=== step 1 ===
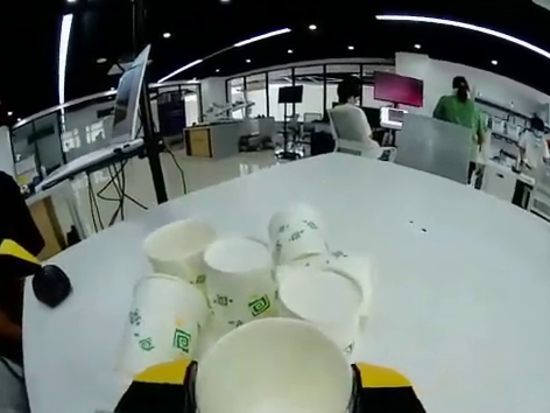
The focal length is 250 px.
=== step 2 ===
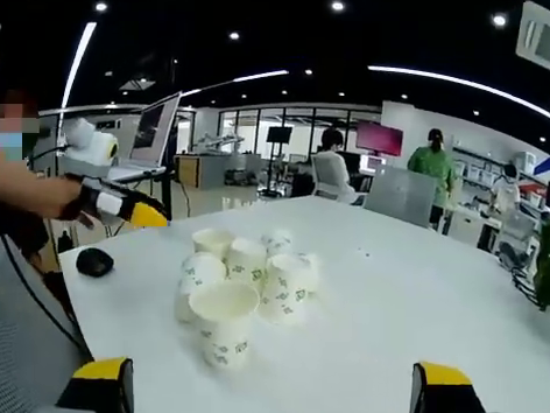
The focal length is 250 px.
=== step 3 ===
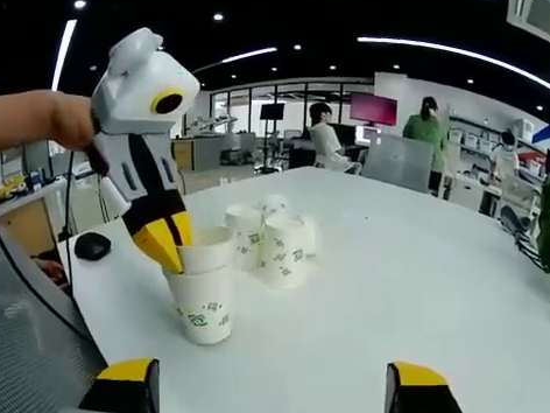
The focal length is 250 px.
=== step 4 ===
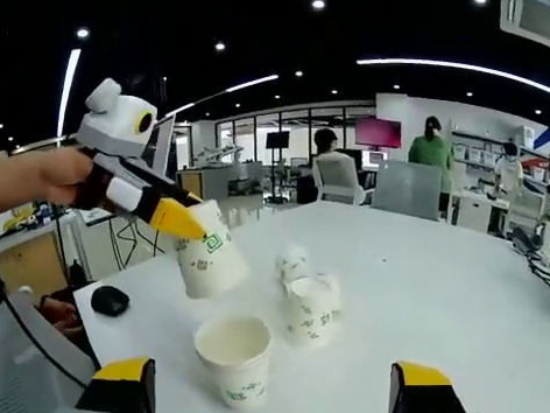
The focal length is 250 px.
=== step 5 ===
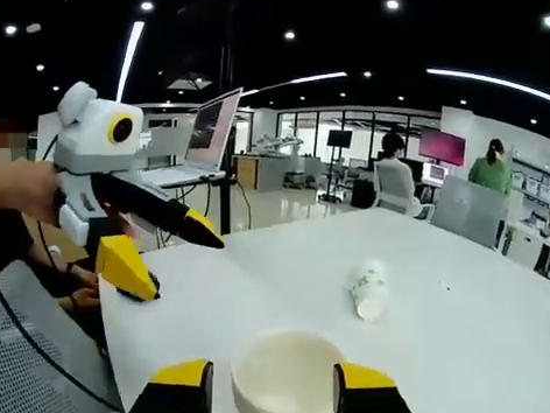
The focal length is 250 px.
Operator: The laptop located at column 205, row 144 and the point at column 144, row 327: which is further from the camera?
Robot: The laptop located at column 205, row 144
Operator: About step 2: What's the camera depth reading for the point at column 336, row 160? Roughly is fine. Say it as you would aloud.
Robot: Two hundred twenty-nine centimetres
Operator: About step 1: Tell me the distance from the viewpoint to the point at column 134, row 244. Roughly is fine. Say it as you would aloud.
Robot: Thirty-eight centimetres
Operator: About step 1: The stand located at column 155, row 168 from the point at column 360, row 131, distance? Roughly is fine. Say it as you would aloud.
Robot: One hundred eighty-one centimetres
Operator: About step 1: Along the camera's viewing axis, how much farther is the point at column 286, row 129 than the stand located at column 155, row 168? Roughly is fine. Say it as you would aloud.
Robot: Four hundred sixteen centimetres
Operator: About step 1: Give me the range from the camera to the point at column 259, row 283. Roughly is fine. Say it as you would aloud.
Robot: Seventeen centimetres
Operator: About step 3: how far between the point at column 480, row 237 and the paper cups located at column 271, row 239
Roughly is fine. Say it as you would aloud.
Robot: Sixty-eight centimetres
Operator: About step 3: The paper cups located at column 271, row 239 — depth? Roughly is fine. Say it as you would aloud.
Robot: Thirty-two centimetres
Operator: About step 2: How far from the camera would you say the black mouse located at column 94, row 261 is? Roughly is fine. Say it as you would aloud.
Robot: Thirty-eight centimetres
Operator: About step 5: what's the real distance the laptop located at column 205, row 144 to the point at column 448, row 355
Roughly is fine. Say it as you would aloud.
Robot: Eighty centimetres
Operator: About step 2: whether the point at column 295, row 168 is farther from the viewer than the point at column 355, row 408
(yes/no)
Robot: Yes
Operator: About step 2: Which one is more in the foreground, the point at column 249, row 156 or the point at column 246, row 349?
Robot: The point at column 246, row 349
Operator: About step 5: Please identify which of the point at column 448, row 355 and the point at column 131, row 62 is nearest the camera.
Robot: The point at column 448, row 355
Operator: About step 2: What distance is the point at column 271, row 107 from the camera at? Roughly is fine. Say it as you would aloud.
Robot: Five hundred seventy centimetres
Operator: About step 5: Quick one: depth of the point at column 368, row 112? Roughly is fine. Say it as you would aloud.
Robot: Five hundred seventeen centimetres
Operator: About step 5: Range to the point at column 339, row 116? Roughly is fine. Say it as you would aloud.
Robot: Five hundred thirty-four centimetres
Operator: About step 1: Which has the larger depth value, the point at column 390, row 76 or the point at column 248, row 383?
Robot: The point at column 390, row 76
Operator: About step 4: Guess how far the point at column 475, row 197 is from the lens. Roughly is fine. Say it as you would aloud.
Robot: Two hundred eleven centimetres
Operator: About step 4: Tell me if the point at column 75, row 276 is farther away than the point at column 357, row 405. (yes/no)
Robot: Yes
